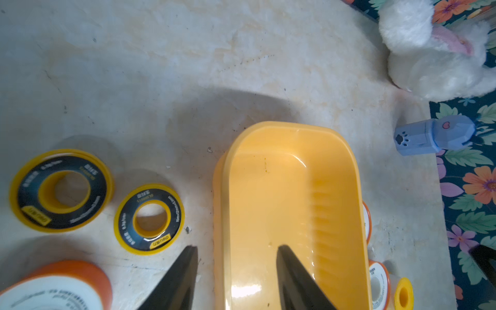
What forward distance along the approach axis separates the fingertips from the sealing tape spool @ [40, 211]?
(A) 1.5 centimeters (B) 5.8 centimeters (C) 0.8 centimeters (D) 3.0 centimeters
D
The sealing tape spool @ [40, 211], left of the hand or right of it?
(A) right (B) left
B
